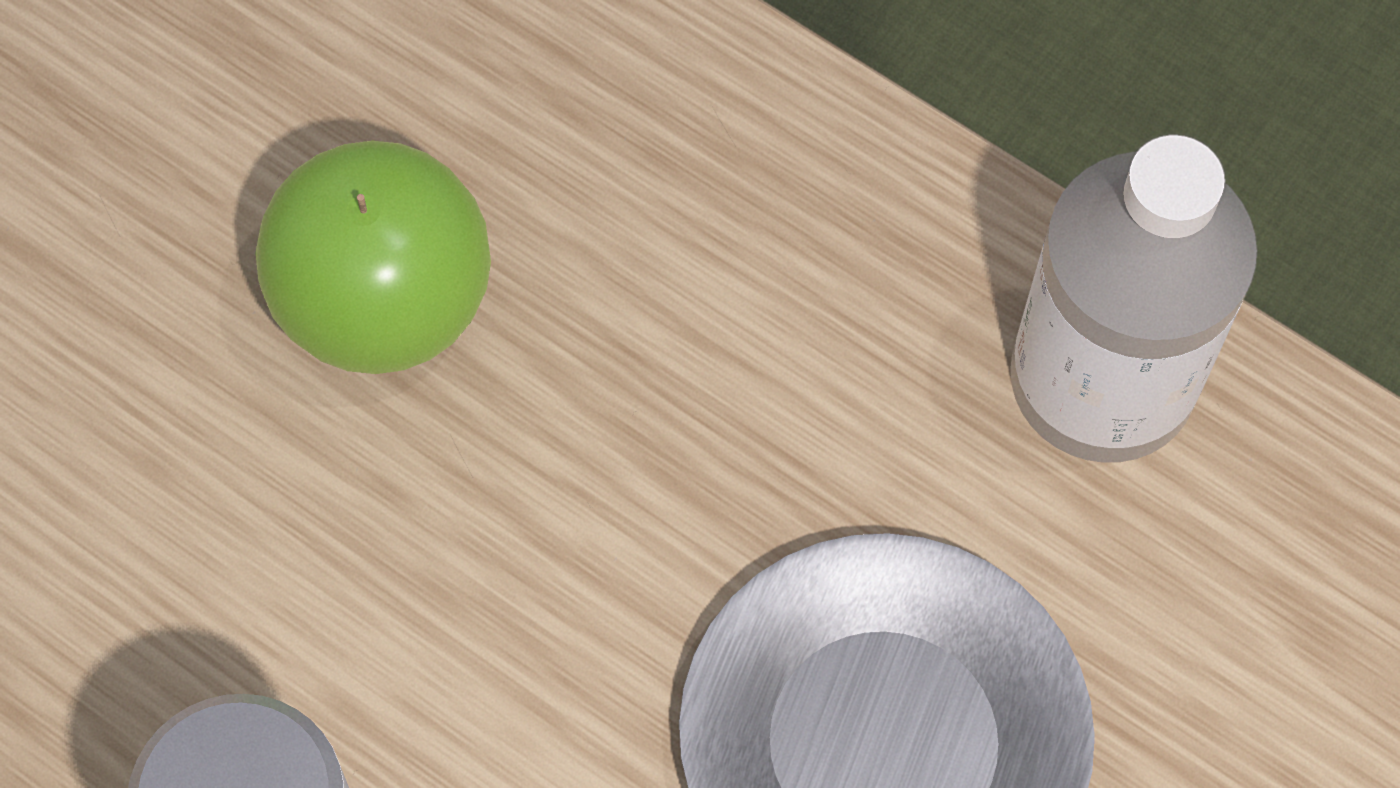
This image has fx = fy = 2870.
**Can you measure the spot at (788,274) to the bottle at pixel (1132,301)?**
About 17.6 cm apart.

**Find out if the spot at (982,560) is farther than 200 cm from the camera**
No.

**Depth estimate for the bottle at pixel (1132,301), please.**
Close to 93.3 cm.

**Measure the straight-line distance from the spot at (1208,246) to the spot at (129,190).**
41.1 cm

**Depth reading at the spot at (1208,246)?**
Estimated at 92.6 cm.

